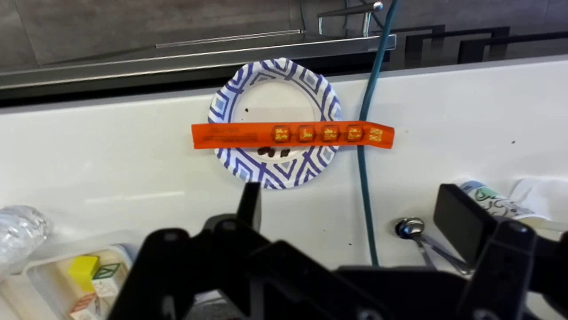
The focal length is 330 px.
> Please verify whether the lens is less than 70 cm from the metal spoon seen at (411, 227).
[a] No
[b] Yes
b
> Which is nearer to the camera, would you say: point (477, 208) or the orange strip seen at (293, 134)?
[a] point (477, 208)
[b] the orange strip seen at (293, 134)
a
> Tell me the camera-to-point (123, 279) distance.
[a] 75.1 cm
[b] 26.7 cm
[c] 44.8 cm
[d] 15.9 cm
c
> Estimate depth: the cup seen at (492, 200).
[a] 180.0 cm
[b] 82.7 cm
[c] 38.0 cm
c
